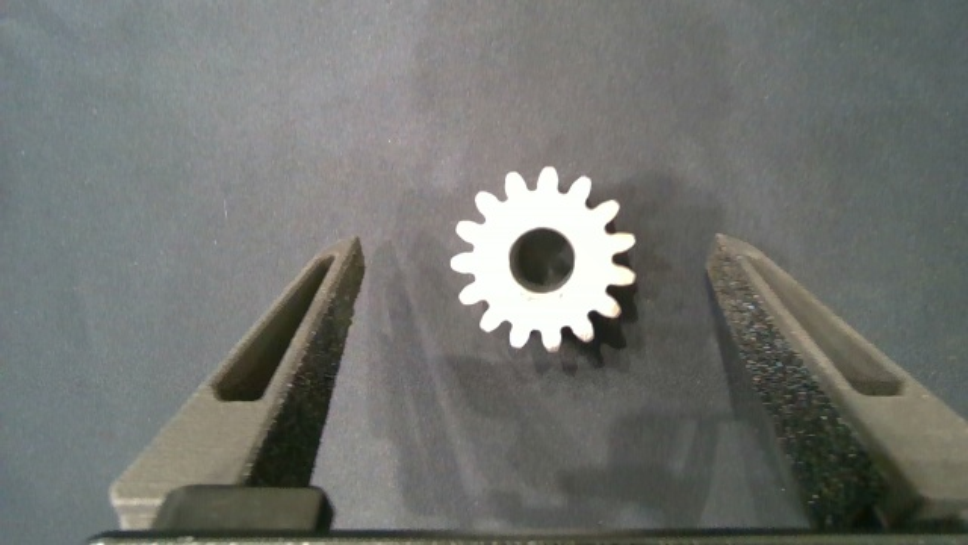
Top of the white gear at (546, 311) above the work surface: 3 cm
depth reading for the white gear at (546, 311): 11 cm
